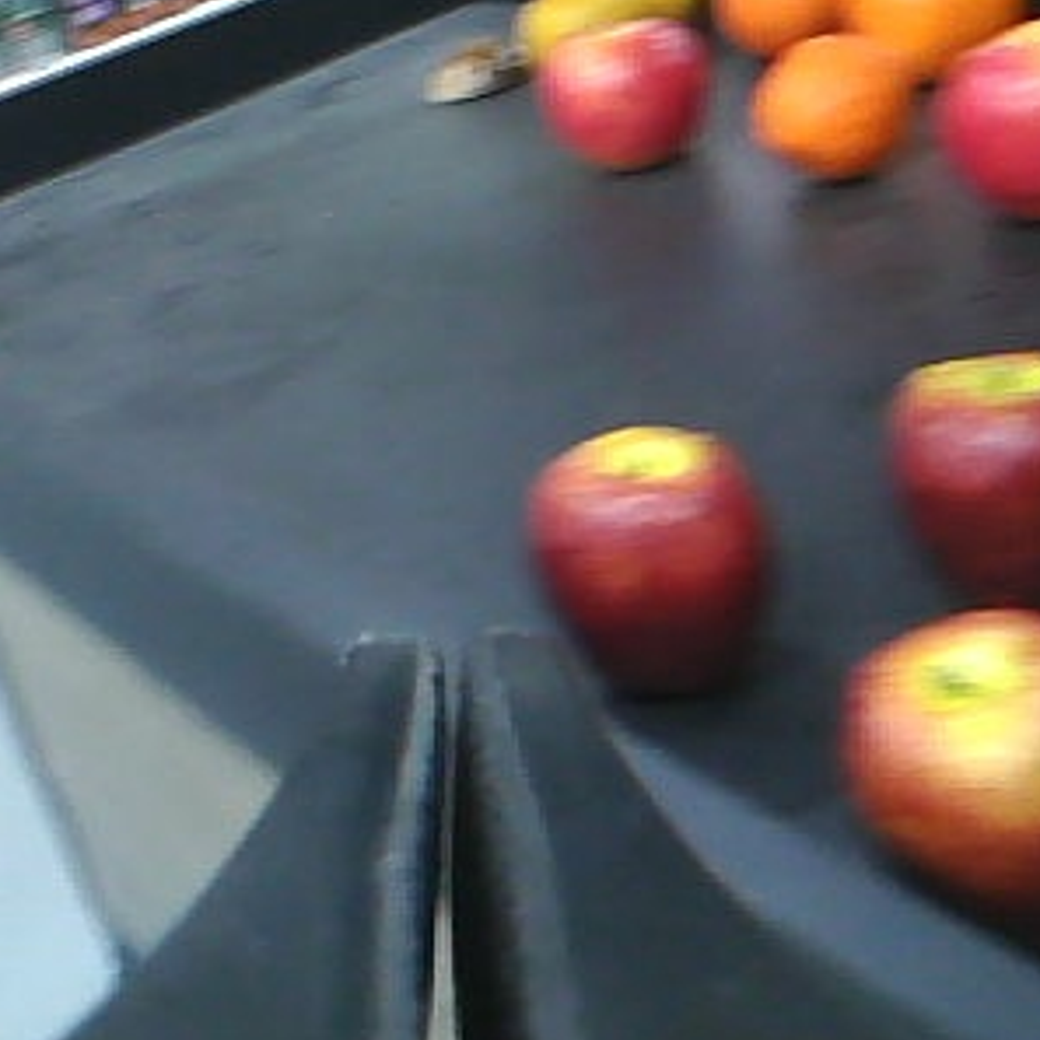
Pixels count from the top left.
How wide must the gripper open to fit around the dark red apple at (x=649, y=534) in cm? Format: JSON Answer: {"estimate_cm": 7.2}
